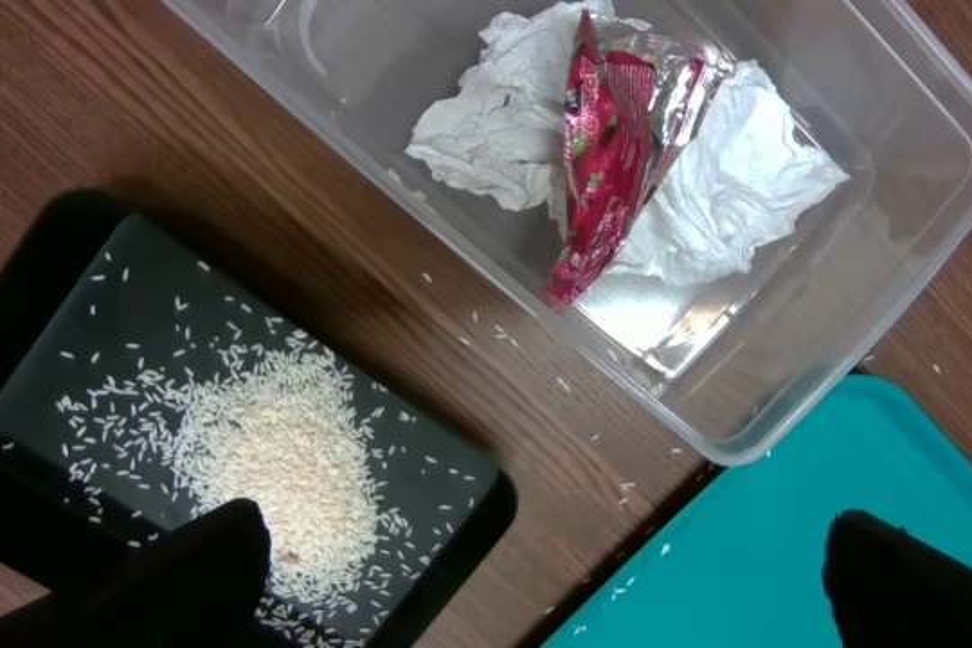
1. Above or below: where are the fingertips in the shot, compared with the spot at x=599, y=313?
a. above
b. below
b
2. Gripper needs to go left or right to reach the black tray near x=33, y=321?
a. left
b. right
a
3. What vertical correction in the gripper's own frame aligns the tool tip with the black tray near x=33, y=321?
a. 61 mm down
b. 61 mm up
a
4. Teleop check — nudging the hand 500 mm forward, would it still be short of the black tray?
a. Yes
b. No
b
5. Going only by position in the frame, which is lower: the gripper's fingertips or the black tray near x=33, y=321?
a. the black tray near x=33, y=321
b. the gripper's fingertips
b
